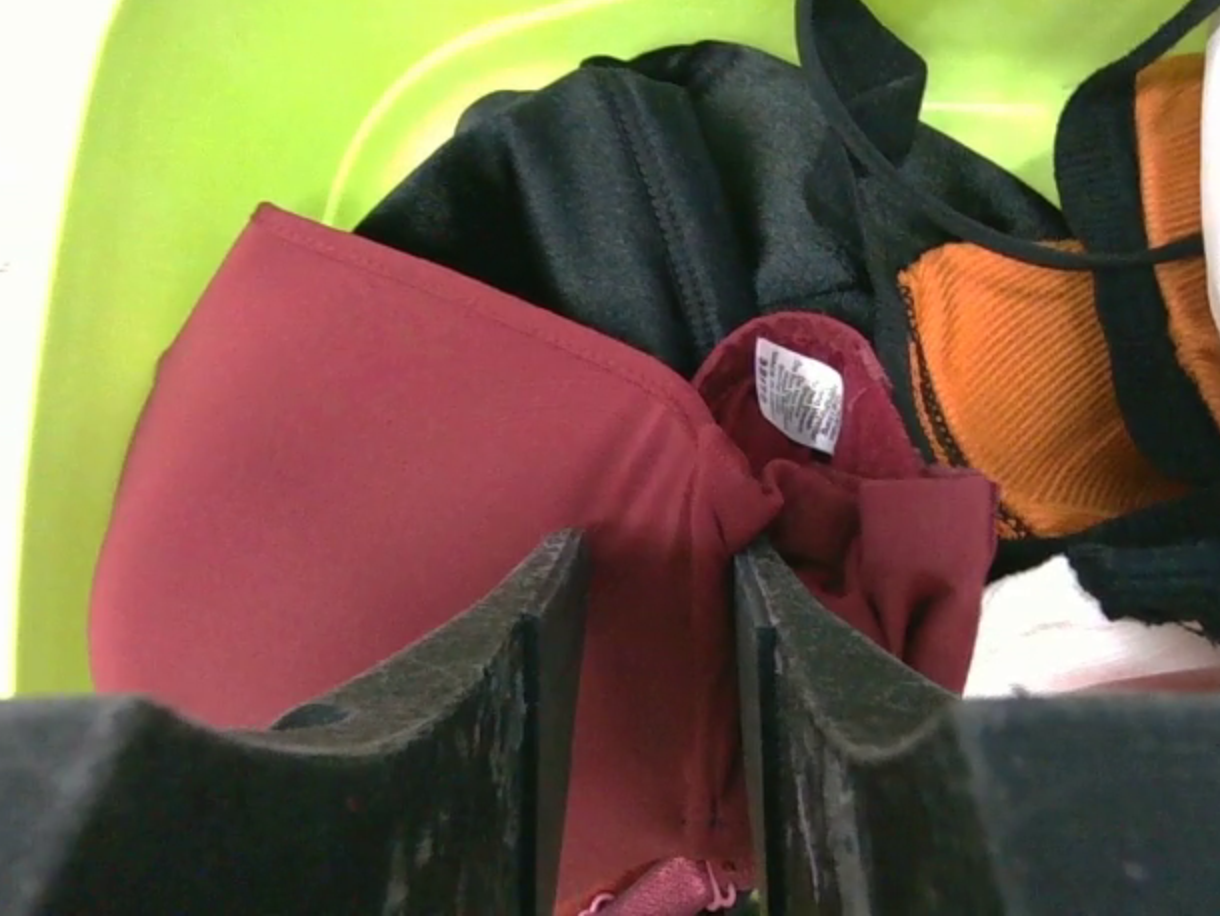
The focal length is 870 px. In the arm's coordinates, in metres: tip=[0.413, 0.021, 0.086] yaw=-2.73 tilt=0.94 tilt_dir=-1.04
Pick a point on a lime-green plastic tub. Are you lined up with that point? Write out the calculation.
Lime-green plastic tub: pixel (203, 119)
Where the gripper would land if it went straight down: (654, 548)
Gap right in the picture ~ -0.095 m
Gap up in the picture ~ 0.087 m
Picture right, in the arm's axes = (cos(yaw), sin(yaw)) = (cos(-2.73), sin(-2.73)) = (-0.916, -0.400)
Picture up, in the arm's axes = (-sin(yaw), cos(yaw)) = (0.400, -0.916)
Move = gap right * picture right + gap up * picture up = -0.095 * (-0.916, -0.400) + 0.087 * (0.400, -0.916) = (0.122, -0.042) m
Goal = tip + move = (0.413, 0.021) + (0.122, -0.042) = (0.535, -0.021) m
Distance to move = sqrt(0.122**2 + (-0.042)**2) = 0.129 m
Lined up (within 0.02 m)? 0.129 >= 0.02, so no
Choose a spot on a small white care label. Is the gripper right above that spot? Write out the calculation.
Small white care label: pixel (803, 399)
Where the gripper would land if it went straight down: (654, 548)
Gap right in the picture ~ 0.026 m
Gap up in the picture ~ 0.026 m
Picture right, in the arm's axes = (cos(yaw), sin(yaw)) = (cos(-2.73), sin(-2.73)) = (-0.916, -0.400)
Picture up, in the arm's axes = (-sin(yaw), cos(yaw)) = (0.400, -0.916)
Move = gap right * picture right + gap up * picture up = 0.026 * (-0.916, -0.400) + 0.026 * (0.400, -0.916) = (-0.013, -0.034) m
Goal = tip + move = (0.413, 0.021) + (-0.013, -0.034) = (0.400, -0.013) m
Distance to move = sqrt((-0.013)**2 + (-0.034)**2) = 0.036 m
Lined up (within 0.02 m)? 0.036 >= 0.02, so no
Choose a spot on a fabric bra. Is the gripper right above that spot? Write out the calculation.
Fabric bra: pixel (361, 477)
Where the gripper would land if it went straight down: (654, 548)
Gap right in the picture ~ -0.052 m
Gap up in the picture ~ 0.013 m
Picture right, in the arm's axes = (cos(yaw), sin(yaw)) = (cos(-2.73), sin(-2.73)) = (-0.916, -0.400)
Picture up, in the arm's axes = (-sin(yaw), cos(yaw)) = (0.400, -0.916)
Move = gap right * picture right + gap up * picture up = -0.052 * (-0.916, -0.400) + 0.013 * (0.400, -0.916) = (0.053, 0.009) m
Goal = tip + move = (0.413, 0.021) + (0.053, 0.009) = (0.466, 0.030) m
Distance to move = sqrt(0.053**2 + 0.009**2) = 0.054 m
Lined up (within 0.02 m)? 0.054 >= 0.02, so no
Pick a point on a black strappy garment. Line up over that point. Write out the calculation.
Black strappy garment: pixel (641, 197)
Where the gripper would land if it went straight down: (654, 548)
Gap right in the picture ~ -0.004 m
Gap up in the picture ~ 0.065 m
Picture right, in the arm's axes = (cos(yaw), sin(yaw)) = (cos(-2.73), sin(-2.73)) = (-0.916, -0.400)
Picture up, in the arm's axes = (-sin(yaw), cos(yaw)) = (0.400, -0.916)
Move = gap right * picture right + gap up * picture up = -0.004 * (-0.916, -0.400) + 0.065 * (0.400, -0.916) = (0.030, -0.058) m
Goal = tip + move = (0.413, 0.021) + (0.030, -0.058) = (0.443, -0.037) m
Distance to move = sqrt(0.030**2 + (-0.058)**2) = 0.065 m
Already lined up (within 0.02 m)? 0.065 >= 0.02, so no
